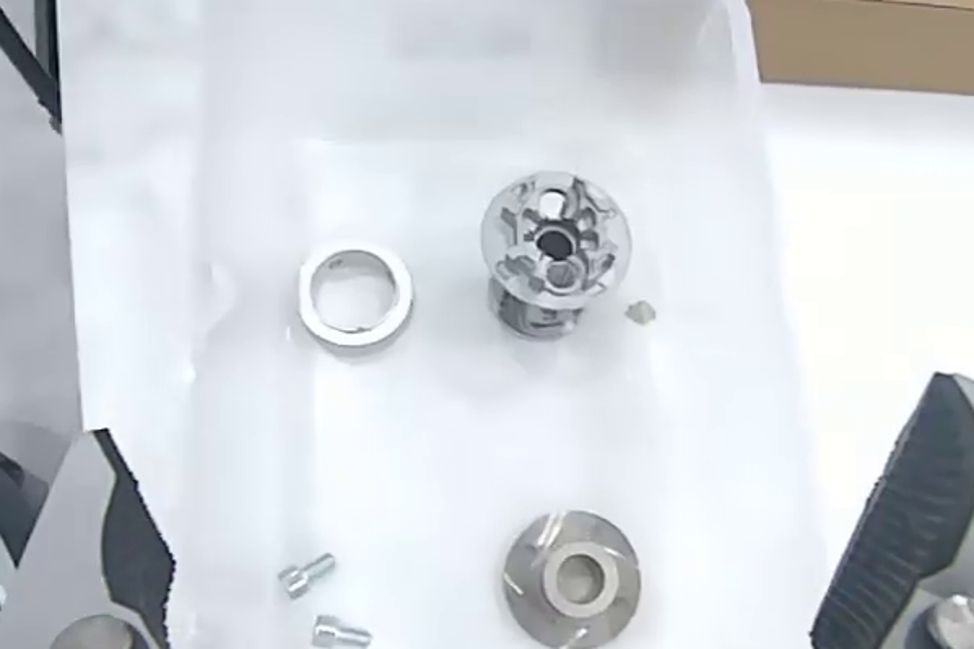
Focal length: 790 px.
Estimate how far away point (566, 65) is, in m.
0.340
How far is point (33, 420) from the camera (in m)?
0.892
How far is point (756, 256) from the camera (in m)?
0.273
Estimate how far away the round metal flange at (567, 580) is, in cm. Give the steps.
True size ≈ 5.4 cm
Edges: (503, 580), (639, 580)
Size in pixels = 639 - 503 = 136 px
Depth = focal length · true size / size in pixels = 790 · 5.4 / 136 = 31.4 cm
